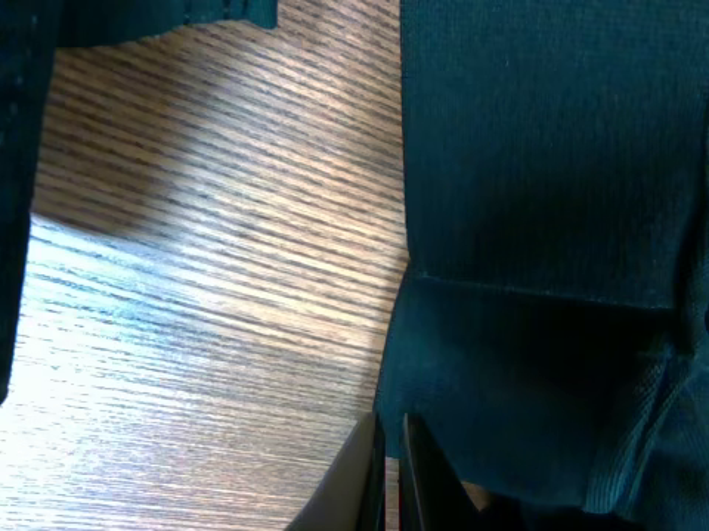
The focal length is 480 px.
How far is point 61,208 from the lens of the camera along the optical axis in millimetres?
107

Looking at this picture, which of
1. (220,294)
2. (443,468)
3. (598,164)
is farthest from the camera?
(220,294)

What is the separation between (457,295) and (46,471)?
116mm

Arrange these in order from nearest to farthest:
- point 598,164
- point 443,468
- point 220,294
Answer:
point 443,468 < point 598,164 < point 220,294

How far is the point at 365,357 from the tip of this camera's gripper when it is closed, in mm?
36

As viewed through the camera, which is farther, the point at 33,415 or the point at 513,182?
the point at 33,415

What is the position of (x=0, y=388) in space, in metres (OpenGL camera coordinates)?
(-0.056, -0.020, -0.080)

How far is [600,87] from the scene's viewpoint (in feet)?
0.284

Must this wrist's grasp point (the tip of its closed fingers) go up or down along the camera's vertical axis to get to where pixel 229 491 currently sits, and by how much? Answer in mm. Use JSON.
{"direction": "down", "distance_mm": 31}

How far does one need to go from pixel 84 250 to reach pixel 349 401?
7.5 centimetres

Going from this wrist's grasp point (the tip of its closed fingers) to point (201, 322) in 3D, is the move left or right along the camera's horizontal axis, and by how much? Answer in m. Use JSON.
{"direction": "left", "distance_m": 0.044}

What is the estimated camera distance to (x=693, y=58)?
0.261 ft

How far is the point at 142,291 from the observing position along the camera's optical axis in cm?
11.6

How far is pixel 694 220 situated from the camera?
8.7 cm

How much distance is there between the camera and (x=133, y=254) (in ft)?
0.368

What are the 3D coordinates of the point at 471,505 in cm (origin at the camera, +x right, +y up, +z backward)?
(1.5, -3.1, -5.9)

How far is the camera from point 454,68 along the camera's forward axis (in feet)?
0.309

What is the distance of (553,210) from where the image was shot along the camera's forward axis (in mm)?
97

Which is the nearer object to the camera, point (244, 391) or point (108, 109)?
point (108, 109)

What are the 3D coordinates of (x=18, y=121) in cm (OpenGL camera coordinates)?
(-4.1, 1.8, -6.2)

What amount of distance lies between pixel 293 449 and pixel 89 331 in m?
0.061

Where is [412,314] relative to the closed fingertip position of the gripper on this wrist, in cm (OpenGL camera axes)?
(0.7, 2.1, -2.5)

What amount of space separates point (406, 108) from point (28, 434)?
122 millimetres

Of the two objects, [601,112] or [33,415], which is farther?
[33,415]

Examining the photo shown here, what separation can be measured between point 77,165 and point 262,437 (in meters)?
0.082

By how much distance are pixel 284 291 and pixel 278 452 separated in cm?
5.0

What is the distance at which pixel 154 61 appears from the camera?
0.098 metres
